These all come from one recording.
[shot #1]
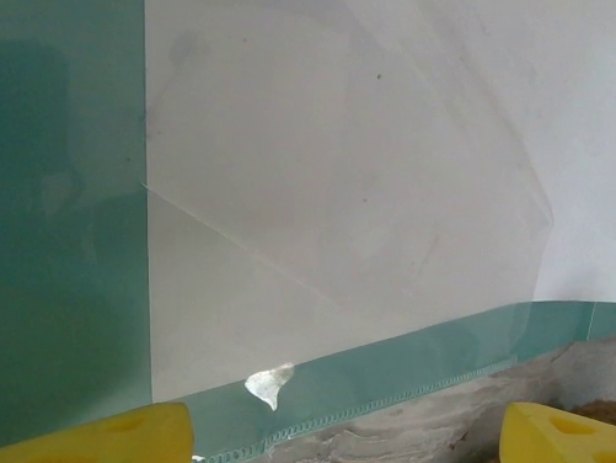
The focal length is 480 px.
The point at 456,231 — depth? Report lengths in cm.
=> About 16.2 cm
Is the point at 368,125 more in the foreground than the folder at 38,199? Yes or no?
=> No
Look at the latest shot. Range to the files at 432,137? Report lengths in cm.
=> About 14.5 cm
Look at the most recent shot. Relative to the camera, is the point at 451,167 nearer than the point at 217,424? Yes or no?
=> No
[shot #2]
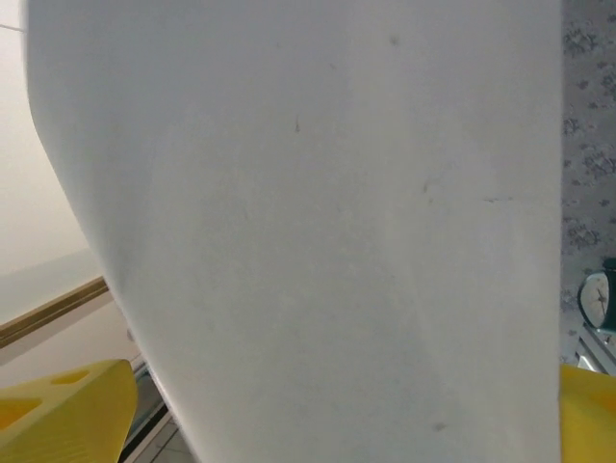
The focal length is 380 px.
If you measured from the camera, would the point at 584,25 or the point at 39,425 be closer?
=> The point at 39,425
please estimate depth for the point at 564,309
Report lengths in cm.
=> About 64.4 cm
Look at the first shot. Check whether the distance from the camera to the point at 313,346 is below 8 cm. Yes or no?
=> No
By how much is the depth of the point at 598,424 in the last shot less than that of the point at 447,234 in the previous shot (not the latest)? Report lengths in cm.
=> 9.9 cm
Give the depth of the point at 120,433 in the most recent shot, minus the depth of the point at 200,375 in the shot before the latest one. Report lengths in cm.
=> -3.1 cm
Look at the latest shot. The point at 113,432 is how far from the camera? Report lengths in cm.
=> About 8.6 cm
